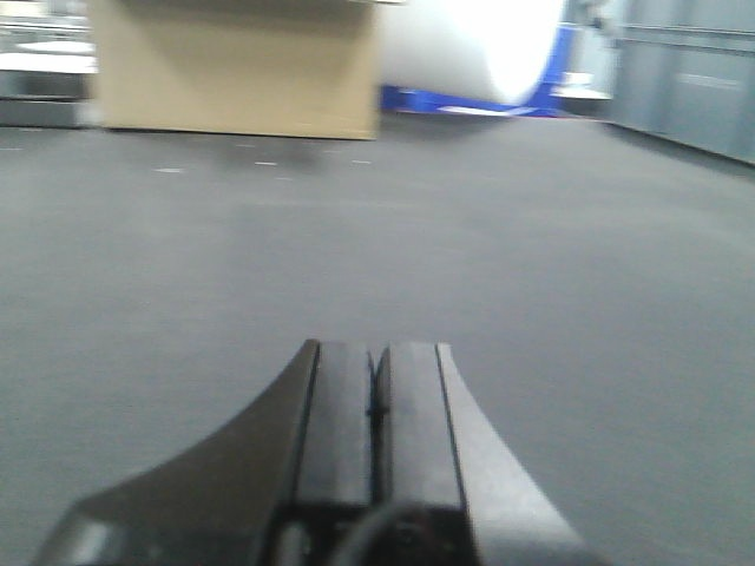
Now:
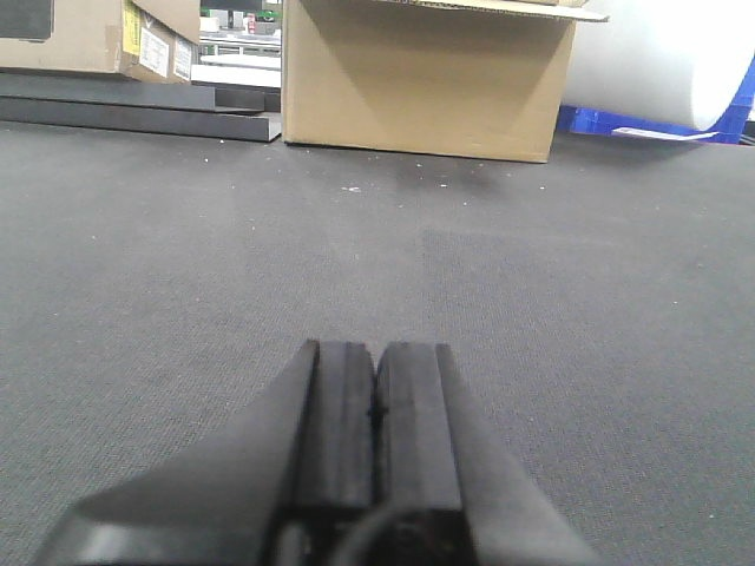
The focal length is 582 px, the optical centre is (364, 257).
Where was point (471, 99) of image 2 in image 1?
[291, 80]
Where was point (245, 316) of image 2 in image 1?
[26, 300]
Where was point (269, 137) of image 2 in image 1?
[84, 123]
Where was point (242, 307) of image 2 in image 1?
[24, 291]
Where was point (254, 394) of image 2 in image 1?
[22, 371]
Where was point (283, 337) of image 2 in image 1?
[65, 316]
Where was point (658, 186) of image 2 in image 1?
[465, 156]
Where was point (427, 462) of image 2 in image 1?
moved
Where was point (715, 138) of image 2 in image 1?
[527, 113]
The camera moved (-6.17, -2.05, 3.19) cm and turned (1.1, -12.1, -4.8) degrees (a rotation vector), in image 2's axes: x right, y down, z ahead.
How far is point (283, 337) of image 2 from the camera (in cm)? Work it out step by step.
Same point in image 1: (65, 316)
Lens distortion: small
Without the rotation = (65, 316) rotated by (-1.1, 12.1, 4.8) degrees = (203, 304)
Parallax in x = 203 − 283 = -80 px
Pixels from centre = 203 − 364 = -161 px
Depth = (focal length × move right − pixels from centre × move ahead) ÷ parallax = (582 × (-6.17) − (-161) × 3.19) ÷ (-80) = (-3590.94 − (-513.59)) ÷ (-80) = -3077.35 ÷ (-80) = 38.5 cm
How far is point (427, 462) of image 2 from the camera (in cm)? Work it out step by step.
Same point in image 1: it moved, so can't triangulate
Estimated depth ≈ 8.0 cm
